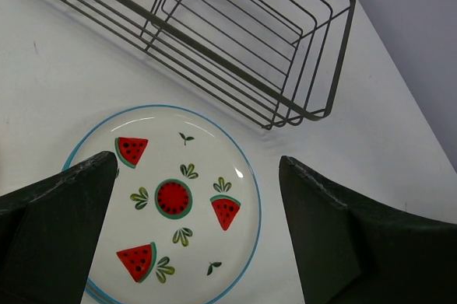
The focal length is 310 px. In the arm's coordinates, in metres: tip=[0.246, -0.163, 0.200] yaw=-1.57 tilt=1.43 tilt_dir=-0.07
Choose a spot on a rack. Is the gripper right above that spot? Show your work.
Rack: at (237, 25)
Spot straight below the gripper: (116, 228)
Gap right in the picture ≈ 0.142 m
Gap up in the picture ≈ 0.339 m
Picture right, in the arm's axes = (cos(yaw), sin(yaw)) = (cos(-1.57), sin(-1.57)) = (0.001, -1.000)
Picture up, in the arm's axes = (-sin(yaw), cos(yaw)) = (1.000, 0.001)
Move = gap right × picture right + gap up × picture up = 0.142 × (0.001, -1.000) + 0.339 × (1.000, 0.001) = (0.339, -0.142) m
New position = tip + move = (0.246, -0.163) + (0.339, -0.142) = (0.585, -0.305) m
Distance to move = √(0.339² + (-0.142)²) = 0.368 m
Lined up (within 0.02 m)? 0.368 ≥ 0.02, so no
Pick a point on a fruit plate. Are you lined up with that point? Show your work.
Fruit plate: at (181, 232)
Spot straight below the gripper: (116, 228)
Gap right in the picture ≈ 0.066 m
Gap up in the picture ≈ 0.003 m
Picture right, in the arm's axes = (cos(yaw), sin(yaw)) = (cos(-1.57), sin(-1.57)) = (0.001, -1.000)
Picture up, in the arm's axes = (-sin(yaw), cos(yaw)) = (1.000, 0.001)
Move = gap right × picture right + gap up × picture up = 0.066 × (0.001, -1.000) + 0.003 × (1.000, 0.001) = (0.003, -0.066) m
New position = tip + move = (0.246, -0.163) + (0.003, -0.066) = (0.249, -0.229) m
Distance to move = √(0.003² + (-0.066)²) = 0.066 m
Lined up (within 0.02 m)? 0.066 ≥ 0.02, so no
